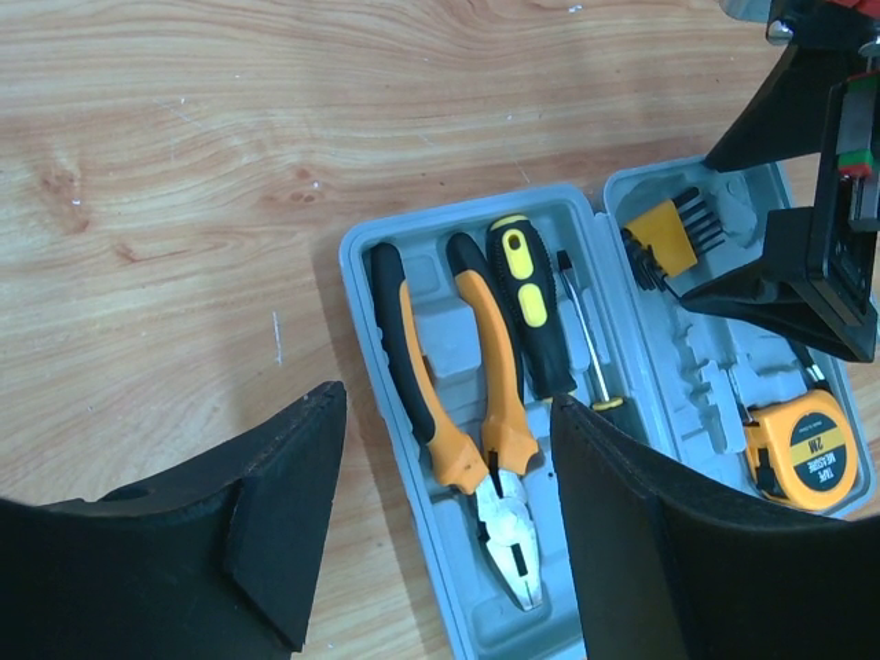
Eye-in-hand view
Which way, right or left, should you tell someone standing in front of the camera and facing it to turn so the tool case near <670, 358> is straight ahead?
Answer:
Left.
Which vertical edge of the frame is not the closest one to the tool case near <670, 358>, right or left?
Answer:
Left.
